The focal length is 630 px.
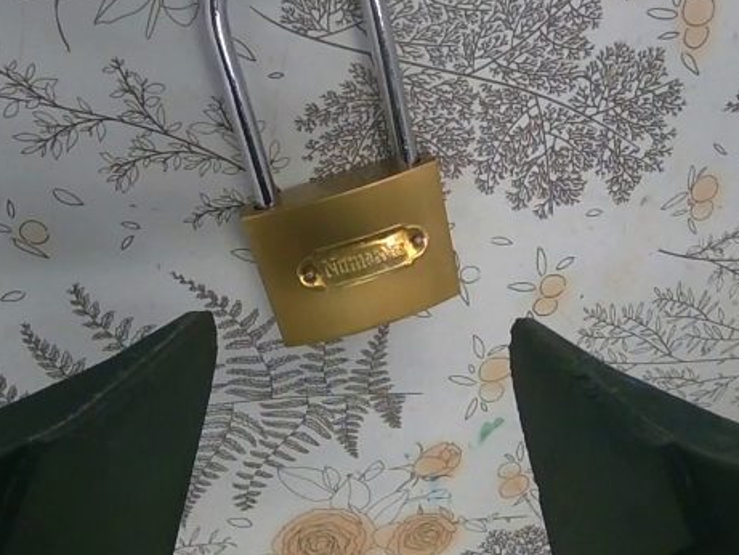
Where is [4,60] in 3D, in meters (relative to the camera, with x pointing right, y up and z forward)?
(-0.091, 0.054, 0.152)

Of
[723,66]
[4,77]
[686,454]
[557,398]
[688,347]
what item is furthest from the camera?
[688,347]

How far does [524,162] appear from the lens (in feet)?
0.64

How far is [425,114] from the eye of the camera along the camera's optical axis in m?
0.18

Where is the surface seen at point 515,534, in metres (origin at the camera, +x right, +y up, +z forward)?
(0.062, -0.110, 0.271)

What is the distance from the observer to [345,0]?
0.532ft

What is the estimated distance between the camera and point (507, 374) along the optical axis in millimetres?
230

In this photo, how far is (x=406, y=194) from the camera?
0.17 m

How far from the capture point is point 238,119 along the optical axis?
16.6 cm

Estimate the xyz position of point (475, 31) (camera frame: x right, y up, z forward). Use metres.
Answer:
(0.029, 0.069, 0.173)

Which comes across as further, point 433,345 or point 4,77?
point 433,345

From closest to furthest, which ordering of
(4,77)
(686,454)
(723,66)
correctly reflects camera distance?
(686,454) < (4,77) < (723,66)

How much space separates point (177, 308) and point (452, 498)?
0.14 m

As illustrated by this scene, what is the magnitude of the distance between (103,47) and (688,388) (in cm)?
24.2

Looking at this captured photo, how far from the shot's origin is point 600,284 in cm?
22.1

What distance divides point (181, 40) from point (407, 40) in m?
0.06

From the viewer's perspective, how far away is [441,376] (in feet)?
0.73

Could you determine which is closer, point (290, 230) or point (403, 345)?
point (290, 230)

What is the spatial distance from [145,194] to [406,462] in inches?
5.38

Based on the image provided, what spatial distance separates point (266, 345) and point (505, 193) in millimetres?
90

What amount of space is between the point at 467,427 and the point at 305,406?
63mm

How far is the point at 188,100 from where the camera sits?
165 mm
